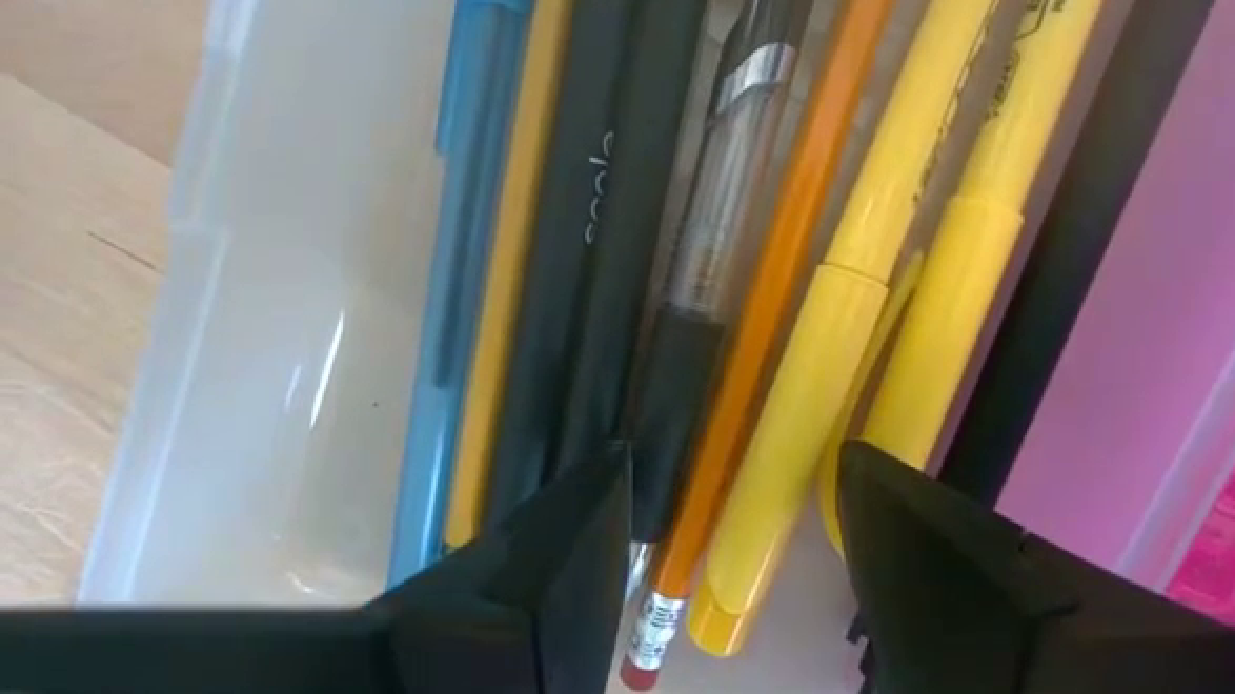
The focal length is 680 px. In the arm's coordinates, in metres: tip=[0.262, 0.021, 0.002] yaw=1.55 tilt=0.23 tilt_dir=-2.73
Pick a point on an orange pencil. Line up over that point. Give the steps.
Orange pencil: pixel (863, 19)
Where the gripper would land: (741, 474)
Offset right in the image: about 0.017 m
Offset up in the image: about 0.068 m
Image right, in the arm's axes = (cos(yaw), sin(yaw)) = (cos(1.55), sin(1.55)) = (0.021, 1.000)
Image up, in the arm's axes = (-sin(yaw), cos(yaw)) = (-1.000, 0.021)
Move = offset right * image right + offset up * image up = 0.017 * (0.021, 1.000) + 0.068 * (-1.000, 0.021) = (-0.068, 0.018) m
Target = tip + move = (0.262, 0.021) + (-0.068, 0.018) = (0.194, 0.039) m
Length of the move = sqrt((-0.068)^2 + 0.018^2) = 0.070 m
Lined up before moving (within 0.02 m)? 0.070 >= 0.02, so no
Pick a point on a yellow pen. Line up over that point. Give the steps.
Yellow pen: pixel (848, 287)
Where the gripper would land: (741, 474)
Offset right in the image: about 0.014 m
Offset up in the image: about 0.030 m
Image right, in the arm's axes = (cos(yaw), sin(yaw)) = (cos(1.55), sin(1.55)) = (0.021, 1.000)
Image up, in the arm's axes = (-sin(yaw), cos(yaw)) = (-1.000, 0.021)
Move = offset right * image right + offset up * image up = 0.014 * (0.021, 1.000) + 0.030 * (-1.000, 0.021) = (-0.030, 0.015) m
Target = tip + move = (0.262, 0.021) + (-0.030, 0.015) = (0.232, 0.036) m
Length of the move = sqrt((-0.030)^2 + 0.015^2) = 0.034 m
Lined up before moving (within 0.02 m)? 0.034 >= 0.02, so no
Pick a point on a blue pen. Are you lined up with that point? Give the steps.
Blue pen: pixel (484, 95)
Where the gripper would land: (741, 474)
Offset right in the image: about -0.040 m
Offset up in the image: about 0.058 m
Image right, in the arm's axes = (cos(yaw), sin(yaw)) = (cos(1.55), sin(1.55)) = (0.021, 1.000)
Image up, in the arm's axes = (-sin(yaw), cos(yaw)) = (-1.000, 0.021)
Move = offset right * image right + offset up * image up = -0.040 * (0.021, 1.000) + 0.058 * (-1.000, 0.021) = (-0.059, -0.039) m
Target = tip + move = (0.262, 0.021) + (-0.059, -0.039) = (0.203, -0.018) m
Length of the move = sqrt((-0.059)^2 + (-0.039)^2) = 0.071 m
Lined up (within 0.02 m)? 0.071 >= 0.02, so no
